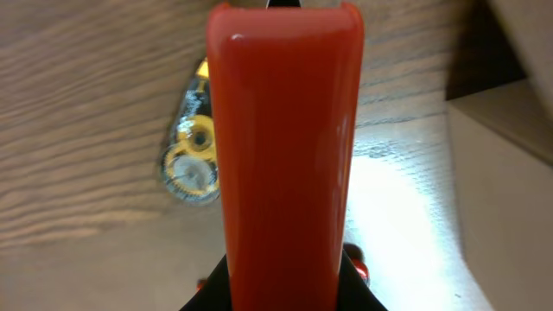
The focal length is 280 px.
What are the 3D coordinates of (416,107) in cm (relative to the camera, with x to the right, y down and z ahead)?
(8.1, -2.9, 16.5)

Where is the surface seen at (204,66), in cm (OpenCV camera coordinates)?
(-4.2, -5.1, 16.0)

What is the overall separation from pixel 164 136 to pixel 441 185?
18.9 cm

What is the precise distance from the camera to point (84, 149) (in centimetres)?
20.1

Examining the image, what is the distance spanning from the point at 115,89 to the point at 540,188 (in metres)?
0.223

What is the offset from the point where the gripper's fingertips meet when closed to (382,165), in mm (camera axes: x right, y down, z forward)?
(69, -28, 88)

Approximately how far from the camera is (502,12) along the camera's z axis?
0.141 meters

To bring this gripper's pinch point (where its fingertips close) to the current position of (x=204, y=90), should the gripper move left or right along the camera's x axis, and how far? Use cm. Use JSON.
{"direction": "left", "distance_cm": 4.1}

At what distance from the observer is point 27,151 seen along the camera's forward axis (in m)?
0.207

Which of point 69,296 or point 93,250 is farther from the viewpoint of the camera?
point 69,296

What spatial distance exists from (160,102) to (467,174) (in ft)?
0.644

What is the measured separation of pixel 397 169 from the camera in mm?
184

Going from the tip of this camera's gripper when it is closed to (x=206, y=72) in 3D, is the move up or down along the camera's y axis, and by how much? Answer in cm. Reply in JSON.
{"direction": "up", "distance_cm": 8.1}

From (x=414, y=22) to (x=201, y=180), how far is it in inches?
6.13

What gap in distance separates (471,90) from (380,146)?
5.8 centimetres

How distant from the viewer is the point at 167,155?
185 millimetres

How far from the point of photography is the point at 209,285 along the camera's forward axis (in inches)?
2.48

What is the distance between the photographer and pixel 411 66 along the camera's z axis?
156 millimetres

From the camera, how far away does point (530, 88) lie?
14.5 cm

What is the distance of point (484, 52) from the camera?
14.9 cm

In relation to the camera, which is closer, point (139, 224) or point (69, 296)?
point (139, 224)

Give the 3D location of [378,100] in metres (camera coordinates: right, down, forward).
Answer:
(0.059, -0.033, 0.166)

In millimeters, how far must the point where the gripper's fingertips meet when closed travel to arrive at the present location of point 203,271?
175

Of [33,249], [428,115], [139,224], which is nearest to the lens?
[428,115]

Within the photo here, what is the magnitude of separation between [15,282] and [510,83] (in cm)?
44.2

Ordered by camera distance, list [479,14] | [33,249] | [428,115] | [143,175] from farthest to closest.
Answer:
[33,249], [143,175], [428,115], [479,14]
